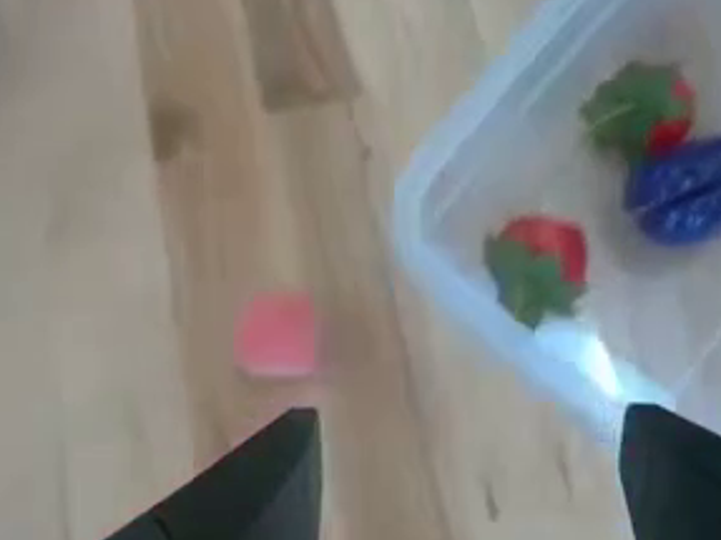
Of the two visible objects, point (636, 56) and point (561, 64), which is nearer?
point (561, 64)

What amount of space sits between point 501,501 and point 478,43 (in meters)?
0.17

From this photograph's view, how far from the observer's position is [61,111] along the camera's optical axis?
0.32m

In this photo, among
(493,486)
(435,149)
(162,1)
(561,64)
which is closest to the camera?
(435,149)

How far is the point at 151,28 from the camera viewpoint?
33.1 centimetres

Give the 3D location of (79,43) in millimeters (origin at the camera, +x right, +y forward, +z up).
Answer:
(-111, 331, 89)

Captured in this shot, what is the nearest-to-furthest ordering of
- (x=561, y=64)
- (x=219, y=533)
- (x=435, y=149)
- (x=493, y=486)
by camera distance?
(x=219, y=533), (x=435, y=149), (x=561, y=64), (x=493, y=486)

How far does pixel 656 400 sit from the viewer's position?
27.2 cm

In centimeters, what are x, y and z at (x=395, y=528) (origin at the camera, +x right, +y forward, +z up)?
(1.2, 26.5, -8.5)

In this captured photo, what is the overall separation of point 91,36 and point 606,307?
22.5cm

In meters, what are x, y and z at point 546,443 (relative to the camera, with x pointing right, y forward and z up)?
(0.063, 0.270, -0.059)

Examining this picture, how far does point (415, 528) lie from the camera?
0.869 feet

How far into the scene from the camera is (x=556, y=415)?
27.3 cm

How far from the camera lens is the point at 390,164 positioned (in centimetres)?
30.6

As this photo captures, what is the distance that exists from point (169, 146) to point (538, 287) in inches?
5.82

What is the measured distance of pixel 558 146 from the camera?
0.30m

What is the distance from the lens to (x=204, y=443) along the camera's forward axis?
278 mm

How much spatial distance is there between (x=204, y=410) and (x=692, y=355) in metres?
0.17

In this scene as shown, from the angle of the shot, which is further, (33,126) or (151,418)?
(33,126)

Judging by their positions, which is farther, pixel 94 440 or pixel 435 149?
pixel 94 440

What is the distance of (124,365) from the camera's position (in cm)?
28.9

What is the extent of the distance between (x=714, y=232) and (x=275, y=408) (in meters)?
0.16

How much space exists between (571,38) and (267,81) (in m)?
0.13
